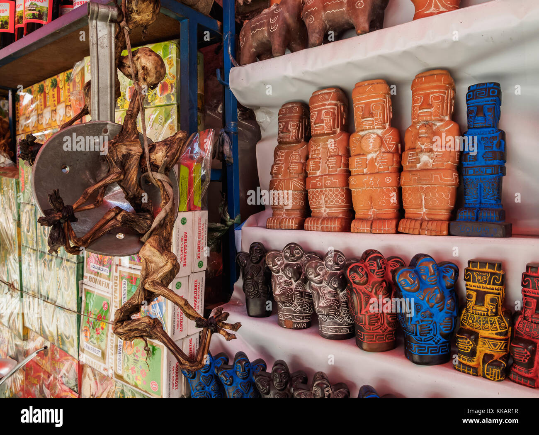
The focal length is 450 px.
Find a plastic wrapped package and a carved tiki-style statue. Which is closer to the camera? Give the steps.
Plastic wrapped package: at (96, 329), depth ≈ 68.5 cm
Carved tiki-style statue: at (430, 157), depth ≈ 59.8 cm
Comparison: 59.8 < 68.5
Closer: carved tiki-style statue
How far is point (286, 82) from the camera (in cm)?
71.0
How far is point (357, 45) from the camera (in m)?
0.621
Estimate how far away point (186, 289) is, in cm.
62.5
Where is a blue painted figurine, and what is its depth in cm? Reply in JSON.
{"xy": [483, 167], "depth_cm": 56.9}
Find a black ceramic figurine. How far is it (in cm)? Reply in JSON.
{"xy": [330, 296], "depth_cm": 60.4}
